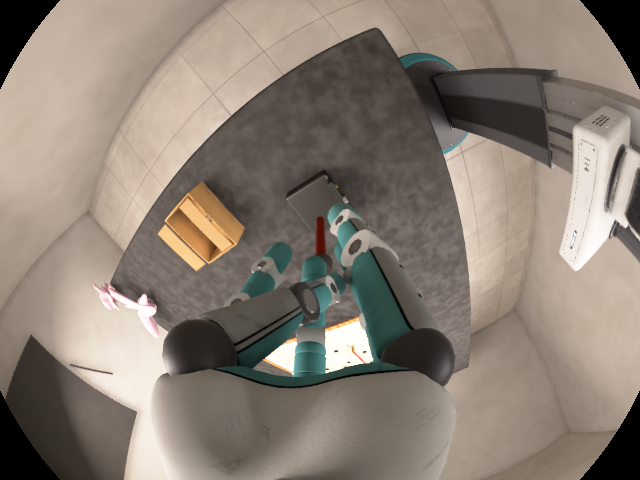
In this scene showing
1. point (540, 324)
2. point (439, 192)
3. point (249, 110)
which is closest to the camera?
point (249, 110)

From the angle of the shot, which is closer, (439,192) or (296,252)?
(439,192)

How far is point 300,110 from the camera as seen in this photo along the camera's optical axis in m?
0.493

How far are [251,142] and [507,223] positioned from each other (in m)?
2.284

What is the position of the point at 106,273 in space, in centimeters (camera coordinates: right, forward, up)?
(-221.7, 139.8, -34.8)

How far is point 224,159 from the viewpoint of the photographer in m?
0.564

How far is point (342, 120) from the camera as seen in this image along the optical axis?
0.510 metres

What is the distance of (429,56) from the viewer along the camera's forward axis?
685mm

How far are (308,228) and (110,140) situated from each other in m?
1.837

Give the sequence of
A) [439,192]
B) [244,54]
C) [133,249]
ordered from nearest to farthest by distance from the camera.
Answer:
1. [439,192]
2. [133,249]
3. [244,54]

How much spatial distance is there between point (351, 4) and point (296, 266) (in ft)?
4.844

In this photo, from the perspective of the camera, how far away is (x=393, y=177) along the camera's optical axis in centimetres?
60.6

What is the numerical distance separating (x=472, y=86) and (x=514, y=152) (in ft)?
3.940

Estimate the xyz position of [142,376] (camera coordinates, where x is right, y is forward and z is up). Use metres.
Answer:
(-1.740, 1.257, -1.338)

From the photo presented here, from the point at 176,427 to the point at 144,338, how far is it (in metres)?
2.529

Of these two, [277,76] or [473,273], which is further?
[473,273]

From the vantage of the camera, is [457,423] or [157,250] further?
[457,423]

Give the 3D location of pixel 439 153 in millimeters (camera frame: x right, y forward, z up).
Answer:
(371, 552, 268)

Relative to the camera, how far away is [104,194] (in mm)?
1282

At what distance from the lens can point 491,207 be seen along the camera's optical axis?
1.440 m

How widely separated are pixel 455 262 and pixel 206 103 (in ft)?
5.364

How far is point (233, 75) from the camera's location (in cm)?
92.2

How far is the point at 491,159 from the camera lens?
1195mm
